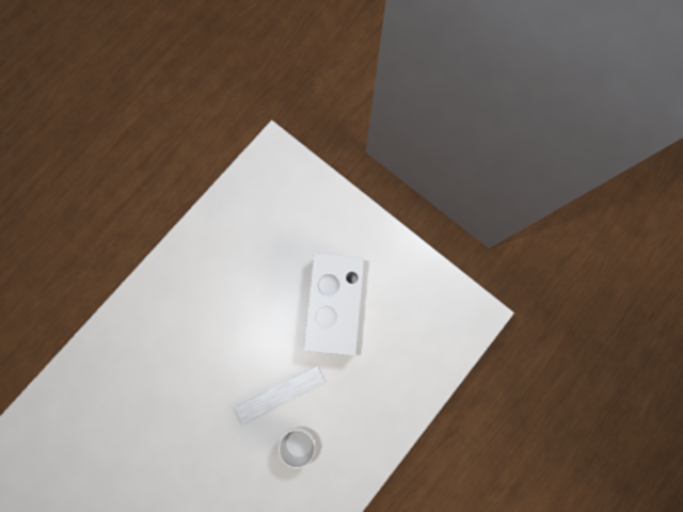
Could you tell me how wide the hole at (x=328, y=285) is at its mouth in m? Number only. 0.03
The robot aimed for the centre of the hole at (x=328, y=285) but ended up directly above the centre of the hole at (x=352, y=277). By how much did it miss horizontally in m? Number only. 0.04
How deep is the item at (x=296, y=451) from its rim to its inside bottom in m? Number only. 0.04
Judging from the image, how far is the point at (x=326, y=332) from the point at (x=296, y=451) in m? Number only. 0.19
